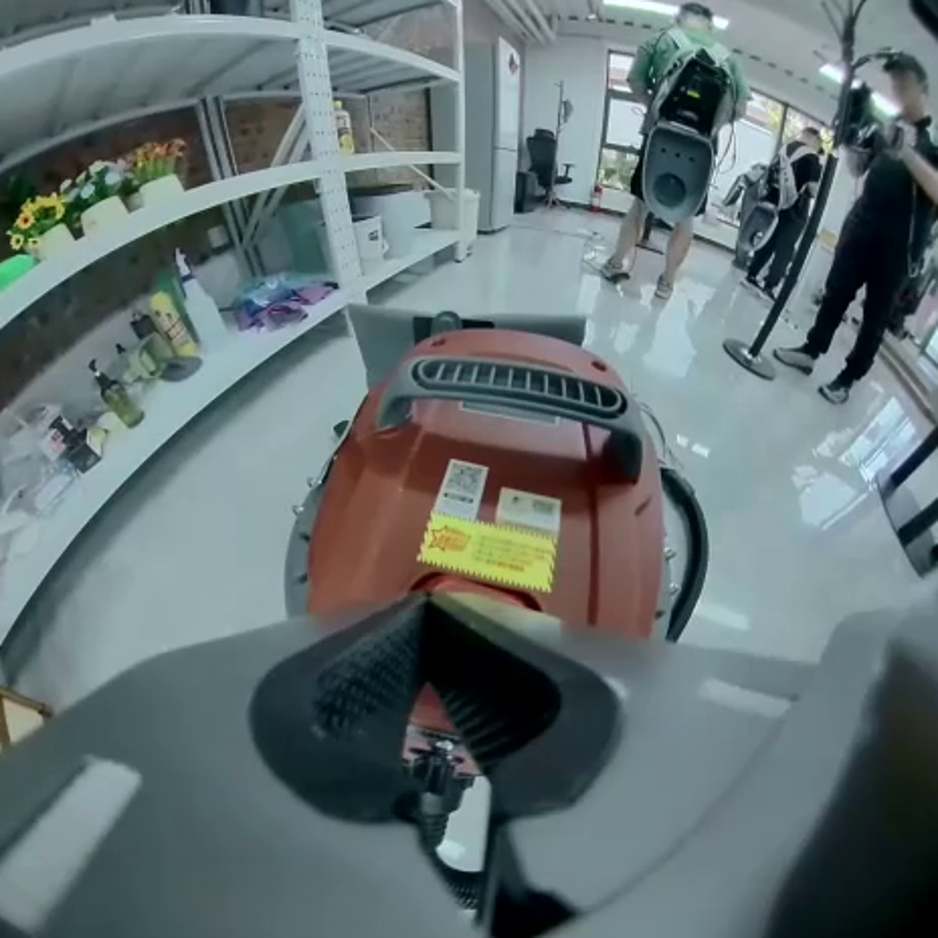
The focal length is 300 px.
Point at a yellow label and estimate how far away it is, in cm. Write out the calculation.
Pixel: (496, 552)
Edge pixels: (424, 541), (553, 564)
Apparent size = √((553 - 424)² + (564 - 541)²) = 131 px
Real size ≈ 6.1 cm
Depth = focal length × real size / apparent size = 300 × 6.1 / 131 = 14.0 cm
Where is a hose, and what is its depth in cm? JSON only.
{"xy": [680, 492], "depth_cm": 58.5}
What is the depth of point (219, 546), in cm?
58.1
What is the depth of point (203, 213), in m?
0.84
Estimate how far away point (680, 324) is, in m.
1.17
